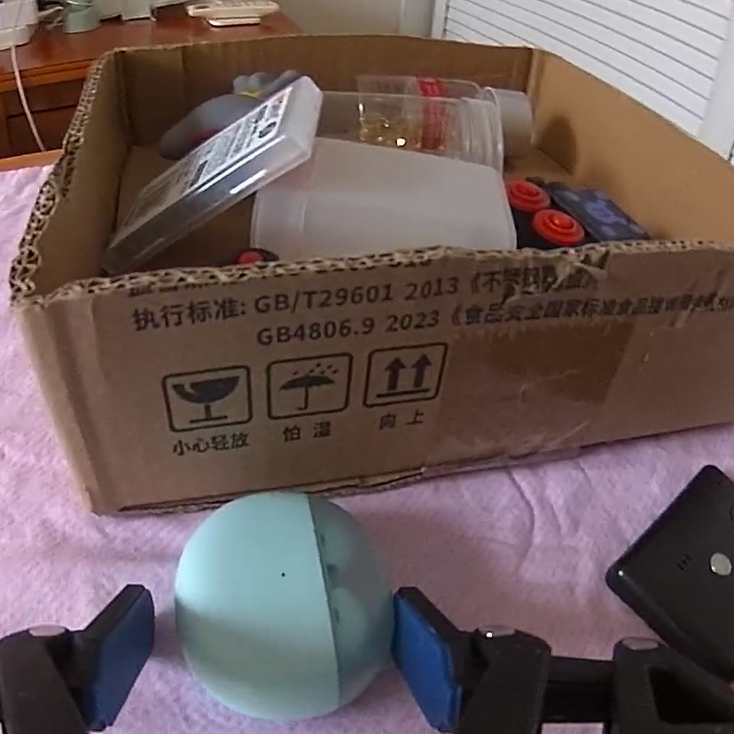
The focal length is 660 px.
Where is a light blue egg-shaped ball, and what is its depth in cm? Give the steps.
Pixel: (285, 612)
Opposite edges: (176, 615), (393, 599)
Size in pixels = √((393 − 176)² + (615 − 599)²) = 218 px
Real size ≈ 4.8 cm
Depth = focal length × real size ÷ size in pixels = 660 × 4.8 ÷ 218 = 14.5 cm
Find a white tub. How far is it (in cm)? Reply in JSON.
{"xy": [386, 208], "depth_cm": 19.5}
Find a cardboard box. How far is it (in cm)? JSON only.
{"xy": [457, 363], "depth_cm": 15.8}
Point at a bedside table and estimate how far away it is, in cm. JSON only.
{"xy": [46, 60], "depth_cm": 72.5}
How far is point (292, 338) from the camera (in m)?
0.145
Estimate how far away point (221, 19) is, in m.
0.838
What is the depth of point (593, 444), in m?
0.201
